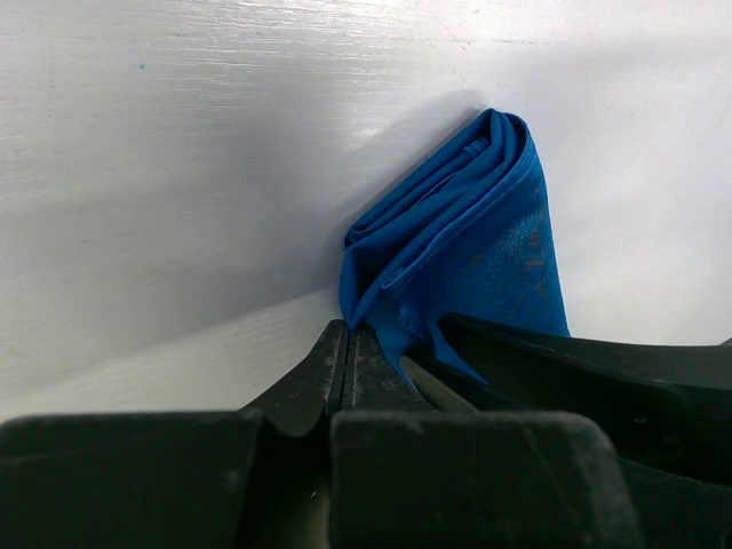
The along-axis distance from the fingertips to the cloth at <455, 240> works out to 0.03 m.
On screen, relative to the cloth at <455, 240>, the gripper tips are lower.
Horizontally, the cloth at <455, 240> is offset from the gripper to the right.
